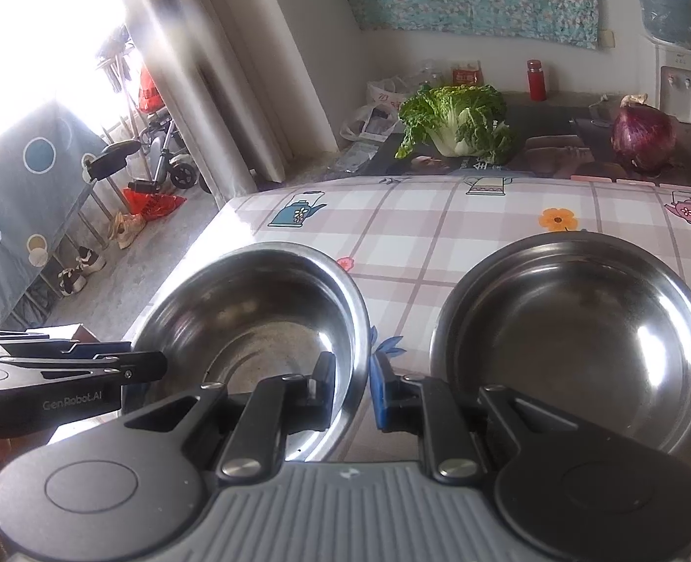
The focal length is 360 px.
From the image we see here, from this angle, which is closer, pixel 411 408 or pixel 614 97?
pixel 411 408

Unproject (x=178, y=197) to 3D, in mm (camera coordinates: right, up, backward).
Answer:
(-963, 479, -1932)

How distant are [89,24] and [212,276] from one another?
2.48 m

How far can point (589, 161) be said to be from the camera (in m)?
0.40

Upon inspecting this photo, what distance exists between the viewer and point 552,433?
2.41 inches

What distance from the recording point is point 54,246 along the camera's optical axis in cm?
166.0

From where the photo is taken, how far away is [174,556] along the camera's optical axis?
1.33 inches

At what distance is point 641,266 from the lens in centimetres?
17.2

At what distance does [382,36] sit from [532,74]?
2.615ft

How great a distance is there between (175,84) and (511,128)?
127.4cm

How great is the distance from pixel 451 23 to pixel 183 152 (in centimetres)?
166.3

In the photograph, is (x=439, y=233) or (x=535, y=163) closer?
(x=439, y=233)

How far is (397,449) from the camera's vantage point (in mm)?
204

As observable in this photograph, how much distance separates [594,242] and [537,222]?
0.323ft

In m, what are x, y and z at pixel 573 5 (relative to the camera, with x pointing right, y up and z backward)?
(1.025, 1.232, -1.054)

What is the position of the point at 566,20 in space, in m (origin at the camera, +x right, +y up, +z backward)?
(1.012, 1.185, -1.133)

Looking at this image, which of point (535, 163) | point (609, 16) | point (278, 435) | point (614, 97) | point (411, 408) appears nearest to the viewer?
point (278, 435)

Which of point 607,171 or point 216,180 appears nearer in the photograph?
point 607,171

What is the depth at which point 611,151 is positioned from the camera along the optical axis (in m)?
0.40

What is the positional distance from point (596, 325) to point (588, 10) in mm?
1761

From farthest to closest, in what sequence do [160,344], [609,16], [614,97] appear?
[614,97] > [609,16] > [160,344]

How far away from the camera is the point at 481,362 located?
205 millimetres

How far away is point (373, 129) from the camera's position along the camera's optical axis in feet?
5.31
